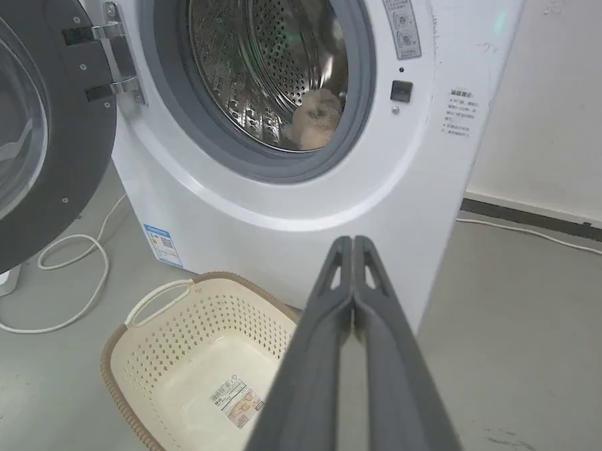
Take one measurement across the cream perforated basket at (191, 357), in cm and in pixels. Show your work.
Real size: about 27.4 cm
Opposite edges: (150, 450), (230, 273)
Size in pixels = sqrt((230 - 150)^2 + (450 - 273)^2) = 194 px
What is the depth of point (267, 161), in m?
0.530
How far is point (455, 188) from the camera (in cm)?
39.3
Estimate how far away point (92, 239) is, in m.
0.851
